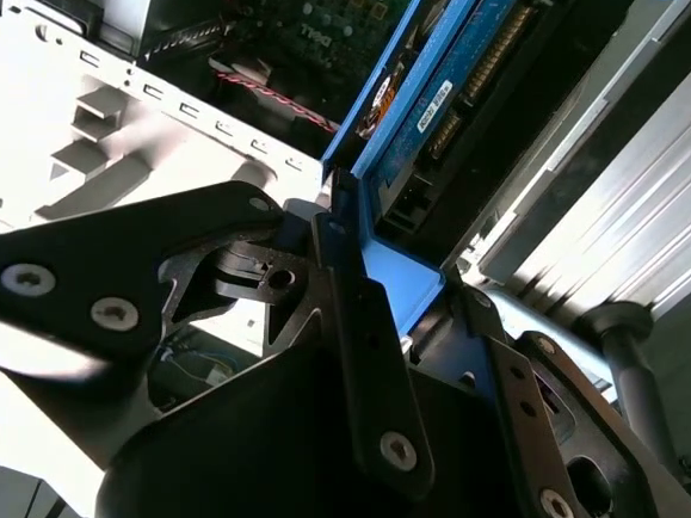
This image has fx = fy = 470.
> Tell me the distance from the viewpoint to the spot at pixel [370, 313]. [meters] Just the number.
0.089
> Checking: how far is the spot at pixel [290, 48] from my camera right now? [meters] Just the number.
0.391
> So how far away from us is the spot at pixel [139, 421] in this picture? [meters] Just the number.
0.067
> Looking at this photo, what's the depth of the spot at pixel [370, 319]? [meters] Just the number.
0.088
